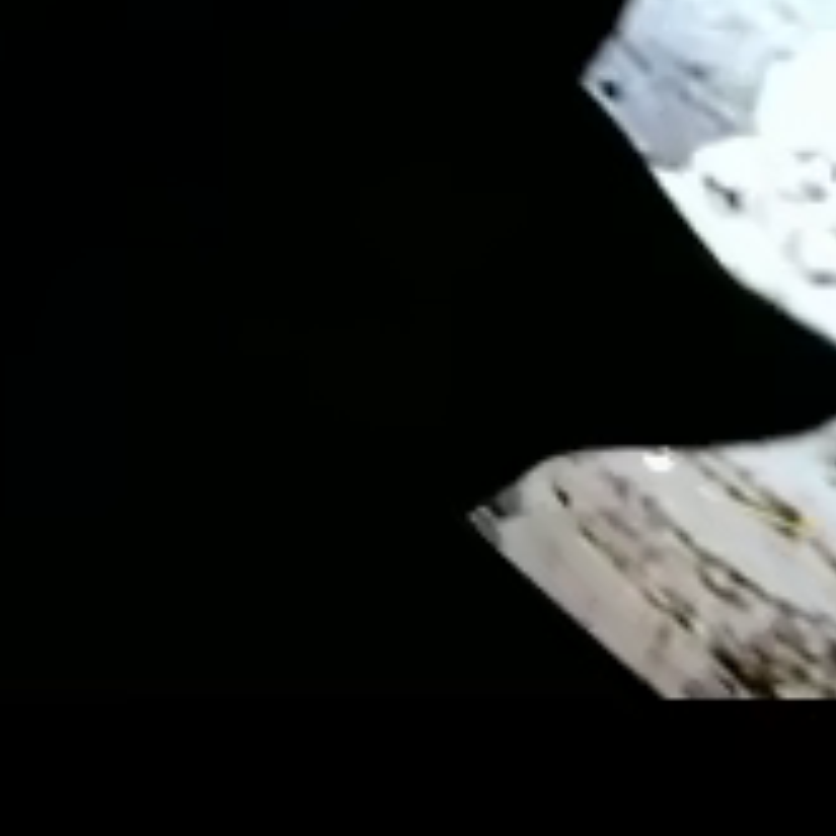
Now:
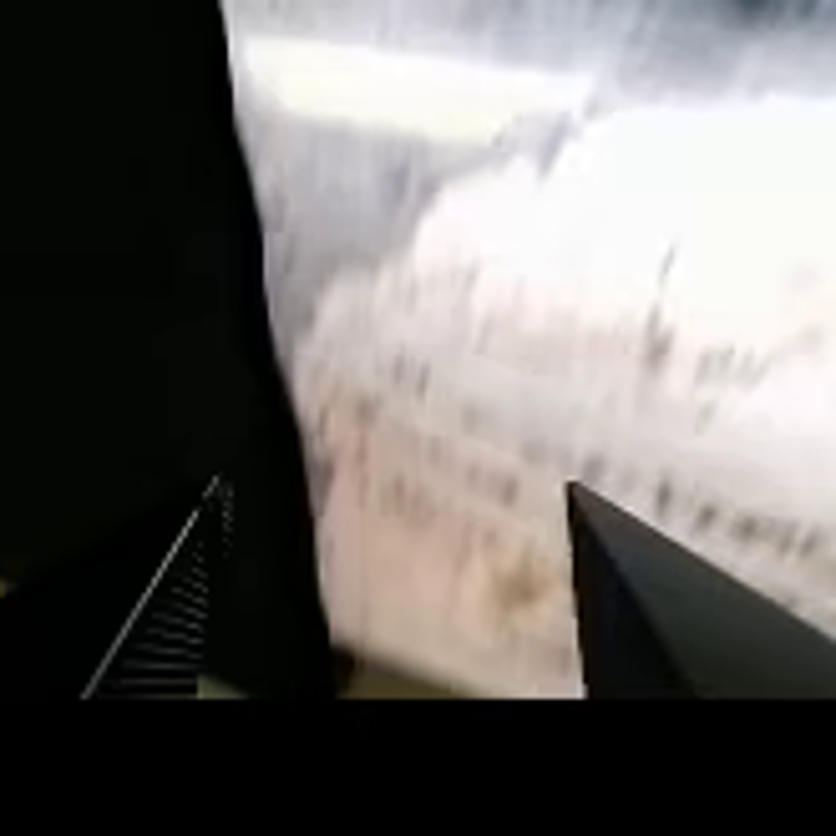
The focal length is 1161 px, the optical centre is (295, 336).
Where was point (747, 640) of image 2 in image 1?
on the gripper
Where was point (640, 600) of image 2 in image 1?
on the gripper
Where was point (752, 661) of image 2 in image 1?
on the gripper
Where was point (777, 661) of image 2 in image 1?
on the gripper
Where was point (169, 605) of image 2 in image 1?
on the gripper
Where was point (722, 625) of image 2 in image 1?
on the gripper
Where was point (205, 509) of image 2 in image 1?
on the gripper
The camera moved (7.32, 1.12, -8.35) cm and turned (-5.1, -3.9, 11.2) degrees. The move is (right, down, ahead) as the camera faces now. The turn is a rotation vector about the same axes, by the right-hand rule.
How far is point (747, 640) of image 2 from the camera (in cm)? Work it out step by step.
Same point in image 1: it moves with the camera, so can't triangulate
Depth ≈ 11.4 cm
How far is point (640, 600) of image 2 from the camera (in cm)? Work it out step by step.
Same point in image 1: it moves with the camera, so can't triangulate
Depth ≈ 12.8 cm
